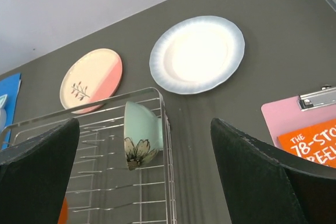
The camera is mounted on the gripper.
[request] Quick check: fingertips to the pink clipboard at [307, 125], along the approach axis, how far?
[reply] About 0.115 meters along the axis.
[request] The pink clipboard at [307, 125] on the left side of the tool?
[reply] nope
